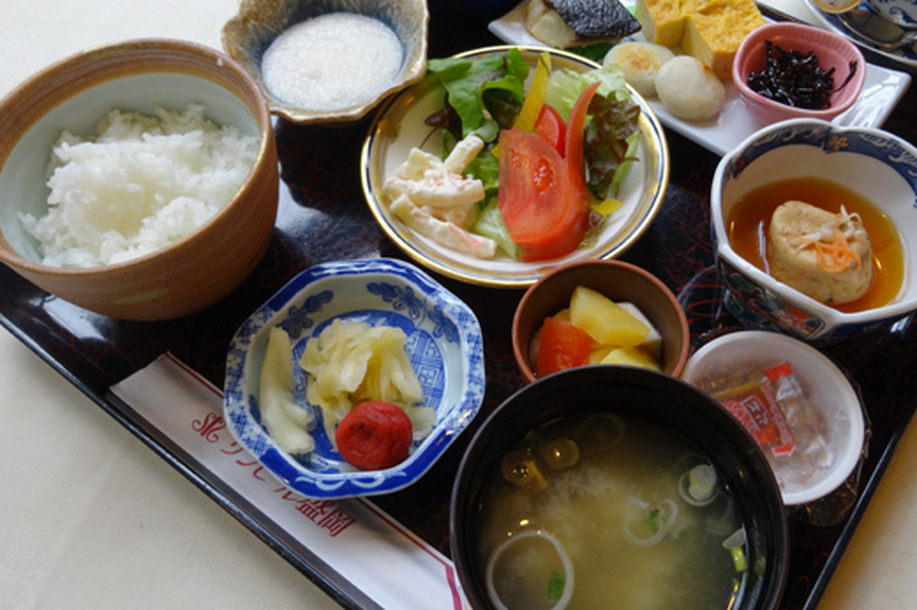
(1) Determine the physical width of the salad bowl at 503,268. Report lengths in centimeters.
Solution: I'd estimate 14 cm.
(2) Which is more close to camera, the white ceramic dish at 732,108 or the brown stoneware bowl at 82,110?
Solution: The nearer one is the brown stoneware bowl.
